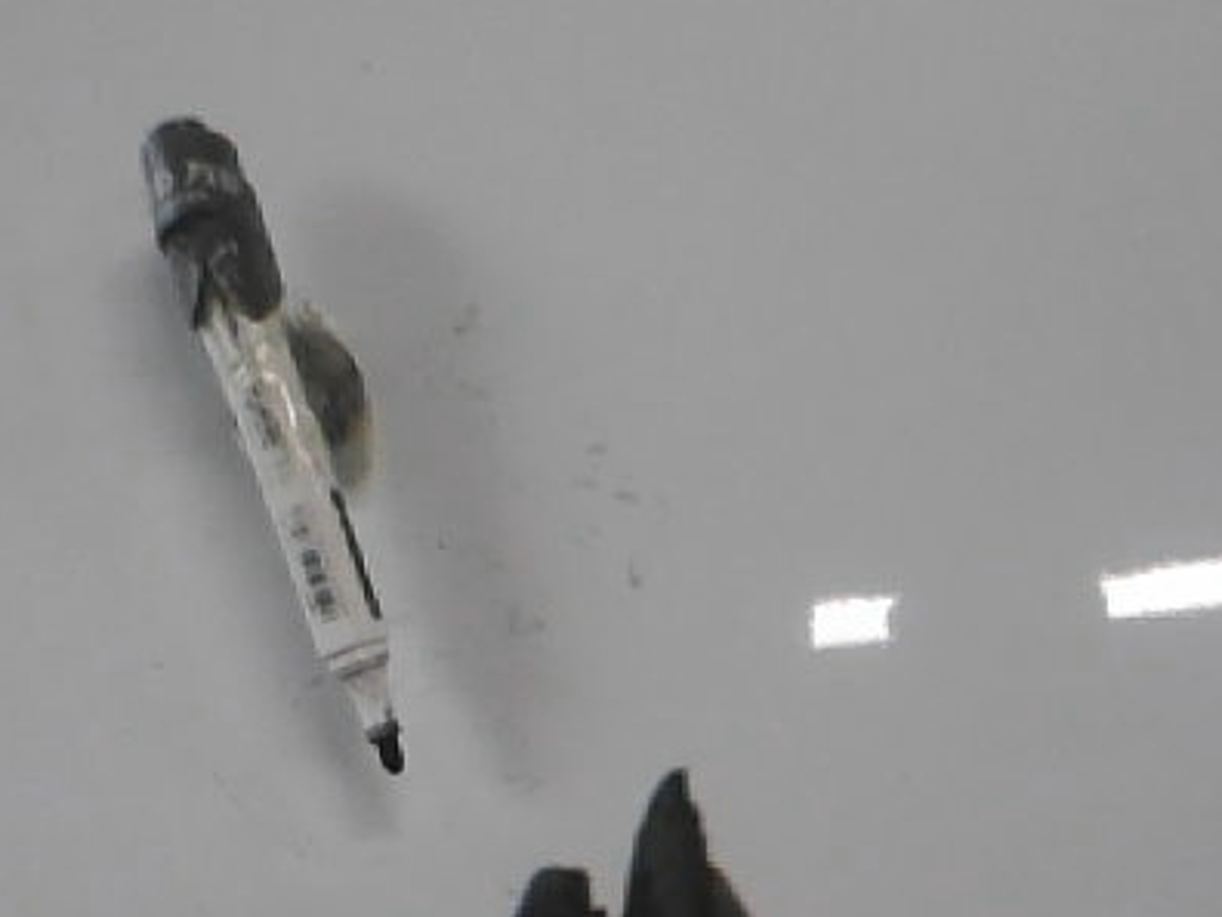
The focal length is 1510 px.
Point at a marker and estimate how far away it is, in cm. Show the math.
Position in the image: (273, 421)
Edge pixels: (184, 119), (388, 640)
Size in the image = √((388 − 184)² + (640 − 119)²) = 560 px
Actual size ≈ 11.4 cm
Depth = focal length × actual size / size in the image = 1510 × 11.4 / 560 = 30.7 cm
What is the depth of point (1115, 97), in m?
0.329
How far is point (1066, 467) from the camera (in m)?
0.325
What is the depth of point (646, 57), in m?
0.334
